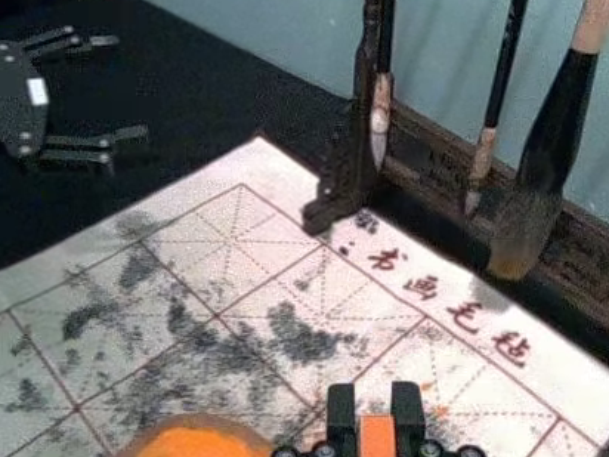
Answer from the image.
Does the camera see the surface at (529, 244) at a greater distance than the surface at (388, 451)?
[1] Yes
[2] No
1
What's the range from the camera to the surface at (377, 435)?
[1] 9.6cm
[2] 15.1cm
2
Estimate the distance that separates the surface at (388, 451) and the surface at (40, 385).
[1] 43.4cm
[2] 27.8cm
2
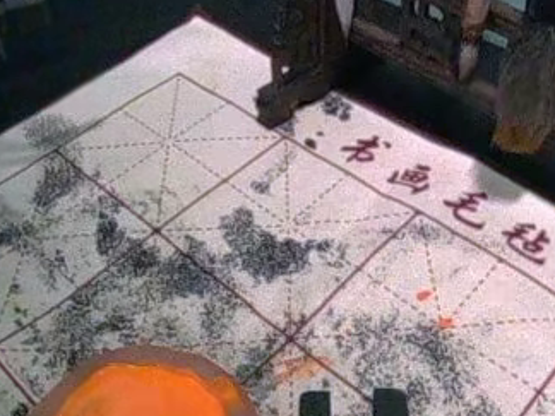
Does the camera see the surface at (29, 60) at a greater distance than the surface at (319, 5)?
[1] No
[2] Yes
2
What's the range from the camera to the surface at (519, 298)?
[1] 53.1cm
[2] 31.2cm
2
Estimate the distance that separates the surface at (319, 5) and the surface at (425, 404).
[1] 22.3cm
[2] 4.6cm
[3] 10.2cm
1
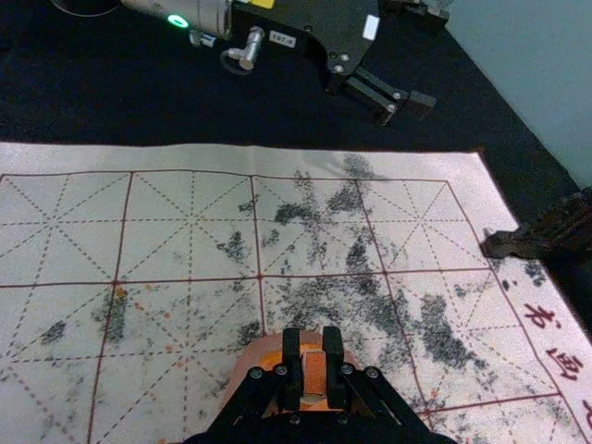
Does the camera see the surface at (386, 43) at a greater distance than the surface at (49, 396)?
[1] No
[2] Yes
2
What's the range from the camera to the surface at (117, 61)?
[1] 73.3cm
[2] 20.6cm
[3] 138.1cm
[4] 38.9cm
4
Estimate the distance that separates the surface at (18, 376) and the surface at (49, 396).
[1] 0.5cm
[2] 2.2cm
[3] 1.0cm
2
